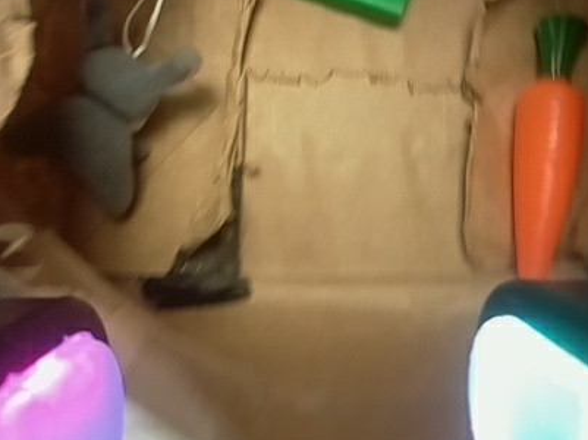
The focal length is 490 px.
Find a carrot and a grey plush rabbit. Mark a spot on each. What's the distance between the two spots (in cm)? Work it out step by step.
Carrot: at (547, 166), depth ≈ 20.6 cm
Grey plush rabbit: at (112, 115), depth ≈ 19.9 cm
Gap across the image ≈ 18.7 cm
Depth gap = 20.6 - 19.9 = 0.7 cm
Distance = √(gap across the image² + depth gap²) = √(18.7² + 0.7²) = 18.7 cm
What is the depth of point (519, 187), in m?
0.213
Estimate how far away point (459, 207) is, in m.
0.222
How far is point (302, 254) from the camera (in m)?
0.222
